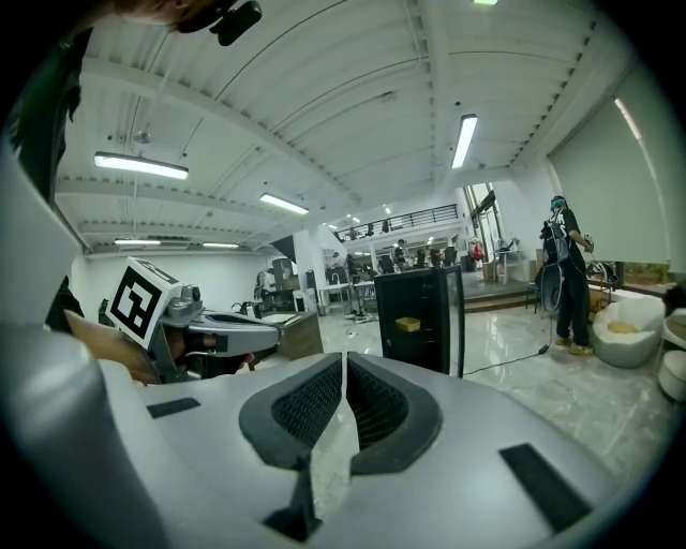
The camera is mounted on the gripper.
Judging from the image, how far is pixel (x=309, y=263) from pixel (x=304, y=240) in cm? Just the number. Answer: 74
how far away is pixel (x=324, y=141) from the camera in this shot
Report lengths in cm. Just the number. Answer: 183
Please identify which of pixel (x=220, y=193) and pixel (x=304, y=240) is nearest the camera. Answer: pixel (x=220, y=193)
